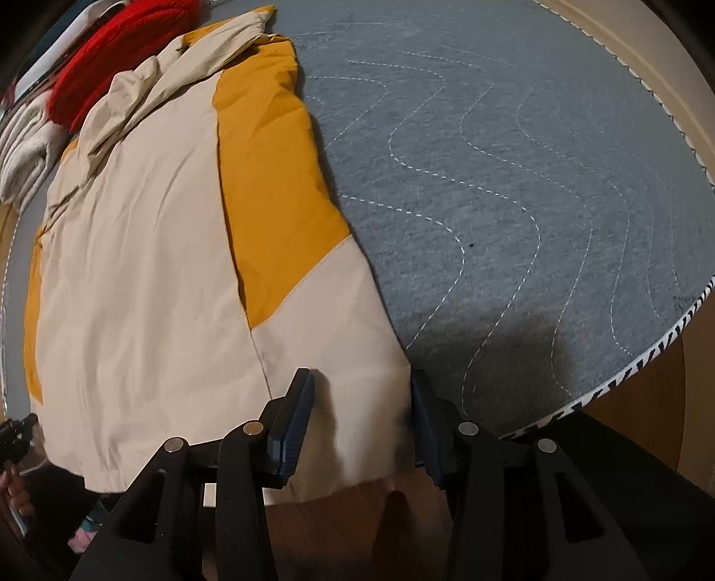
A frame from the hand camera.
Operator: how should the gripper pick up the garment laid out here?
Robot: Pinch the fabric gently at an edge and lift slowly so it doesn't bunch up or drag the pad.
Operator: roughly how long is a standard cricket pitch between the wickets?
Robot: About 20 metres (22 yards)
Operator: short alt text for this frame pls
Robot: Gripper over garment on grey pad
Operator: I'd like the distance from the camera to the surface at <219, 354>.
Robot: About 13.2 cm.
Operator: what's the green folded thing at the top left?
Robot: It's red, not green
